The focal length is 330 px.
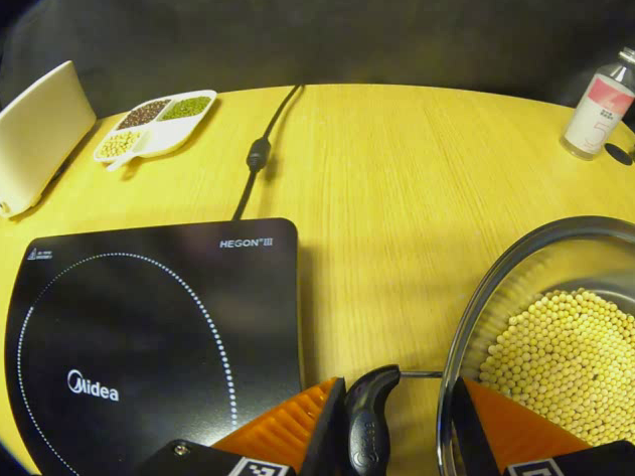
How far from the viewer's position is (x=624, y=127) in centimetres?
34.7

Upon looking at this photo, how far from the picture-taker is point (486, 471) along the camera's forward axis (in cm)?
6.1

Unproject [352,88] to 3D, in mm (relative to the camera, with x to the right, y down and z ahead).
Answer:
(36, -232, 397)

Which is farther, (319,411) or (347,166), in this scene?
(347,166)

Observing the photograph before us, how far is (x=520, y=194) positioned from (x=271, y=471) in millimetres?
313

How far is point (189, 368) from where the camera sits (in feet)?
0.506

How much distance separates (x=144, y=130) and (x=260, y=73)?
0.577 feet

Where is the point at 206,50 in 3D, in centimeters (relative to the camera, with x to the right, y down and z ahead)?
(-17.3, -28.6, 35.8)

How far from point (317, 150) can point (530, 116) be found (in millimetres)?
308

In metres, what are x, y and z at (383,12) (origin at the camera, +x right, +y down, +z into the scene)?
(0.056, -0.316, 0.299)

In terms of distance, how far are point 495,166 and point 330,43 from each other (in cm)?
27.3

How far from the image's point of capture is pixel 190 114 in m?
0.368

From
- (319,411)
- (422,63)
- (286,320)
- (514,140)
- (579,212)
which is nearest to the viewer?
(319,411)

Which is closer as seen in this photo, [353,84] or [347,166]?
[347,166]

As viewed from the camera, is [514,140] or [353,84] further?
[353,84]

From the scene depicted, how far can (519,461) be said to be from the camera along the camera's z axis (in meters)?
0.059

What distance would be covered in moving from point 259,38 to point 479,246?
0.389 meters

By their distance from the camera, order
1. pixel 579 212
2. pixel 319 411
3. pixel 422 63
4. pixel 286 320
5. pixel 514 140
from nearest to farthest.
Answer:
pixel 319 411 < pixel 286 320 < pixel 579 212 < pixel 514 140 < pixel 422 63

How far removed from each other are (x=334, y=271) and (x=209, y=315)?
3.89 inches

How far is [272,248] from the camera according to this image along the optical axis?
19.6cm

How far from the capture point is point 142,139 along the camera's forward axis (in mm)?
341

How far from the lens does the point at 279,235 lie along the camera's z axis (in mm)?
202

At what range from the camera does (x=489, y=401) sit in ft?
0.335
